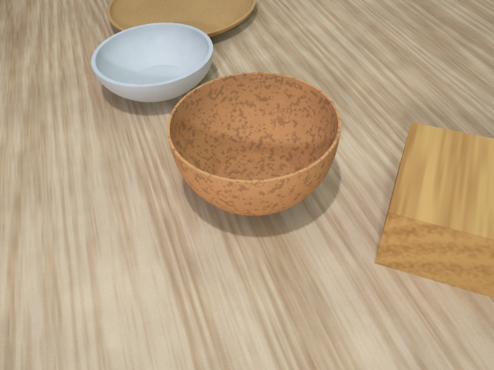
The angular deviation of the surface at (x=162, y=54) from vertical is 51°.
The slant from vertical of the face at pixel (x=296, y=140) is 37°.
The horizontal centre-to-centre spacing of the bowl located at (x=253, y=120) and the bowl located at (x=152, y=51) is 14 centimetres.
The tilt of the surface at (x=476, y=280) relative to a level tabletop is 90°.
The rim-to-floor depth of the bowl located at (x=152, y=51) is 3 centimetres.
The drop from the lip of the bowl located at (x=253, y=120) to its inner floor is 5 centimetres.
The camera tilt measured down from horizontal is 47°.
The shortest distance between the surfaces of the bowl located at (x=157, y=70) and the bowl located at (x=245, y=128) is 4 centimetres.
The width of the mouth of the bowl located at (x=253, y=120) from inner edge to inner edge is 10 centimetres.
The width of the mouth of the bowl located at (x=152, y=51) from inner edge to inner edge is 9 centimetres.
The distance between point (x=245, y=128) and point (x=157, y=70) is 12 centimetres.
